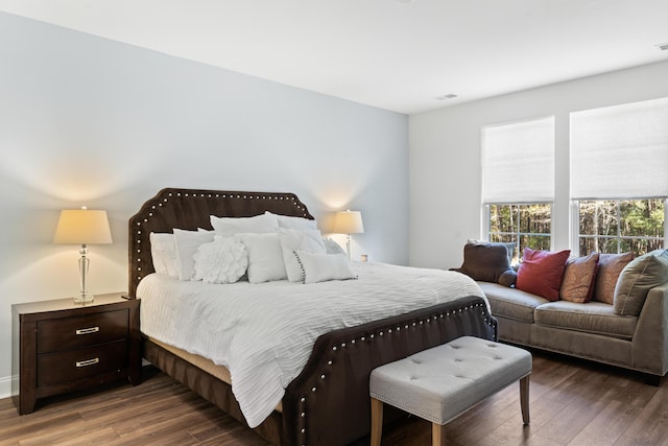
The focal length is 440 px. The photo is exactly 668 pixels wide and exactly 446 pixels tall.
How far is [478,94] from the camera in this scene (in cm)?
511

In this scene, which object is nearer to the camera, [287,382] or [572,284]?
[287,382]

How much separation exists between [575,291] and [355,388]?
8.65ft

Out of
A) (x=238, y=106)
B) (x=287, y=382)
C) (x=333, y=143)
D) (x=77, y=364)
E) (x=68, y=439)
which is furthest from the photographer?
(x=333, y=143)

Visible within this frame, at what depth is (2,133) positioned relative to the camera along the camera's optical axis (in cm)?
304

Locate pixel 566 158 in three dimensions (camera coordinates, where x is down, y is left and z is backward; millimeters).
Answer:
(-684, -2456, -4648)

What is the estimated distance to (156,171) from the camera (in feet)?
12.4

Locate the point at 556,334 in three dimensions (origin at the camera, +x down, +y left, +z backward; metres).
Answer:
(0.95, -1.89, -3.72)

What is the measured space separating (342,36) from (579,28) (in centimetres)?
178

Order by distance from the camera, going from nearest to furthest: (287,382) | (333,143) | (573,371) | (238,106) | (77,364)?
(287,382)
(77,364)
(573,371)
(238,106)
(333,143)

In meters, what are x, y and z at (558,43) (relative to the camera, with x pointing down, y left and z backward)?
(-1.46, -1.83, -3.58)

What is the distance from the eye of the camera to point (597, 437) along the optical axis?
2449 mm

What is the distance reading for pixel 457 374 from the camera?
7.21 feet

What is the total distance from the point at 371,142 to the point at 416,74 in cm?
138

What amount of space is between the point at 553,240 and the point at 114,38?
15.2ft

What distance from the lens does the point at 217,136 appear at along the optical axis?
13.7ft

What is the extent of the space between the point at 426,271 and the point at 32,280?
2951 mm

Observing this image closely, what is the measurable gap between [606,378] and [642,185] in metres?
1.94

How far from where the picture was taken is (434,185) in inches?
231

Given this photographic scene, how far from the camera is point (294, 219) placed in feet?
13.8

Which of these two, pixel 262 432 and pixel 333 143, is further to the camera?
pixel 333 143

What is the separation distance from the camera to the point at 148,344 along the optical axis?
10.9ft

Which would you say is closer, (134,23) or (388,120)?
(134,23)
